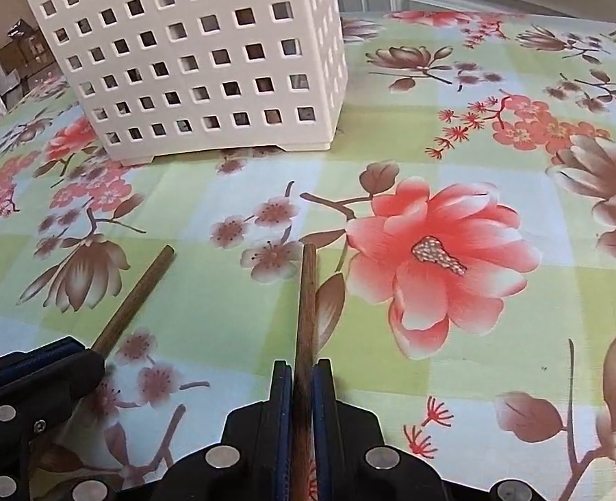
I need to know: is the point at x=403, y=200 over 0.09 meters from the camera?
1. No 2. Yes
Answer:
2. Yes
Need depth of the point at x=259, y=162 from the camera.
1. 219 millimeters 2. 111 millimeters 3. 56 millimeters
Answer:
1. 219 millimeters
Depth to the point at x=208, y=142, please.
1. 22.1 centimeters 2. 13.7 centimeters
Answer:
1. 22.1 centimeters
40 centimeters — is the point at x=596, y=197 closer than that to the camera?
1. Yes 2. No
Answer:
1. Yes
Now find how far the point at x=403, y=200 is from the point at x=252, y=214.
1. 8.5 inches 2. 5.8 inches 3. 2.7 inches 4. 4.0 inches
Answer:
3. 2.7 inches
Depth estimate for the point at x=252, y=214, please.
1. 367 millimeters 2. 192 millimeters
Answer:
2. 192 millimeters
